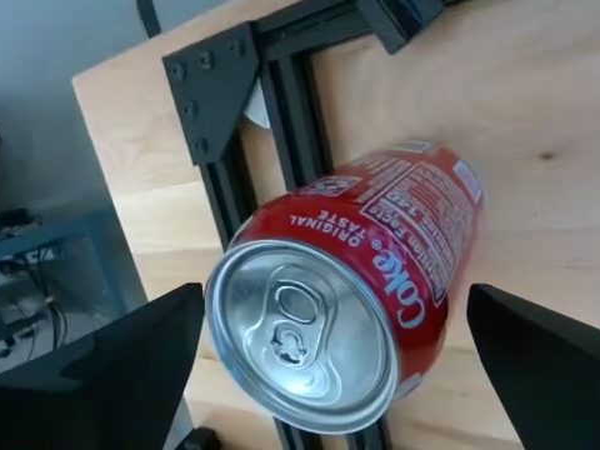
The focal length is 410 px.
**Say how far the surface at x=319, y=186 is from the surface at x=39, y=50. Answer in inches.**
67.6 inches

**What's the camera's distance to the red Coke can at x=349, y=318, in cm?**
9.0 centimeters

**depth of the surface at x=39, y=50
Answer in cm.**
141.9 centimeters

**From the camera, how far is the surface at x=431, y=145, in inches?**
6.9 inches

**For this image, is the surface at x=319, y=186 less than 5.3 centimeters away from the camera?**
no

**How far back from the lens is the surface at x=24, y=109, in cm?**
159.5 centimeters

